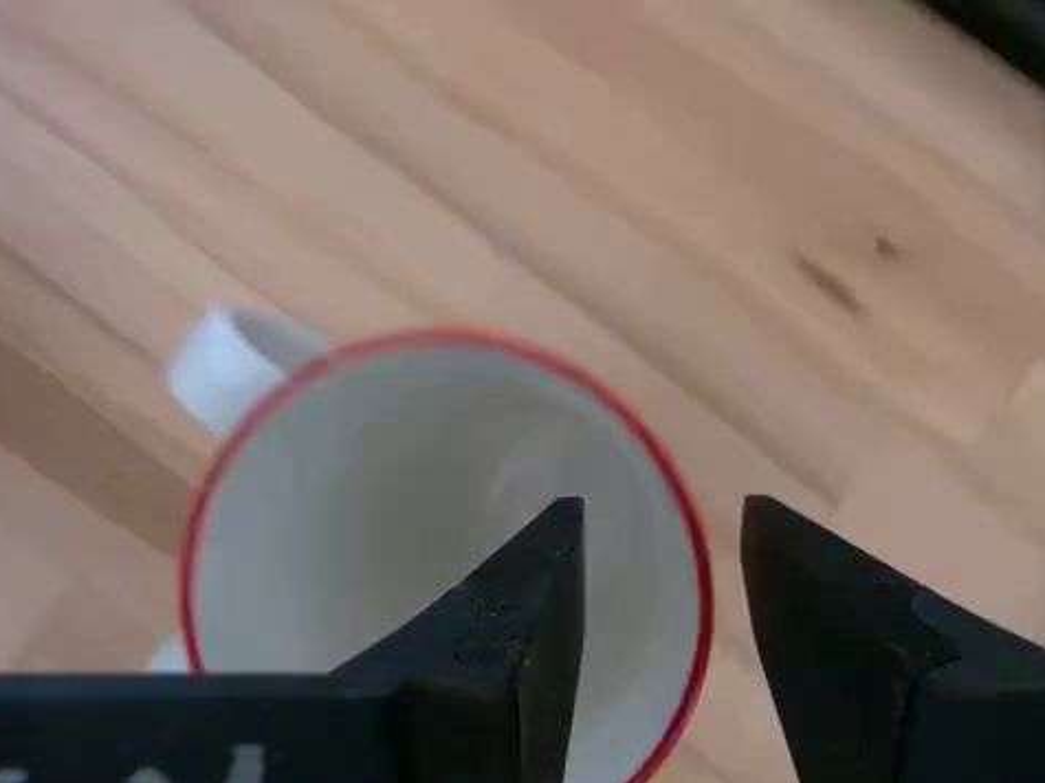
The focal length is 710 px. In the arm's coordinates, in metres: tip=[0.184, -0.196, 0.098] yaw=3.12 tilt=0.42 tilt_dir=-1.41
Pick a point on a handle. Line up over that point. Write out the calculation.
Handle: at (245, 348)
Spot straight below the gripper: (664, 481)
Error right in the image ≈ -0.132 m
Error up in the image ≈ 0.040 m
Image right, in the arm's axes = (cos(yaw), sin(yaw)) = (cos(3.12), sin(3.12)) = (-1.000, 0.022)
Image up, in the arm's axes = (-sin(yaw), cos(yaw)) = (-0.022, -1.000)
Move = error right × image right + error up × image up = -0.132 × (-1.000, 0.022) + 0.040 × (-0.022, -1.000) = (0.131, -0.043) m
New position = tip + move = (0.184, -0.196) + (0.131, -0.043) = (0.315, -0.239) m
Distance to move = √(0.131² + (-0.043)²) = 0.138 m
Already lined up (within 0.02 m)? 0.138 ≥ 0.02, so no
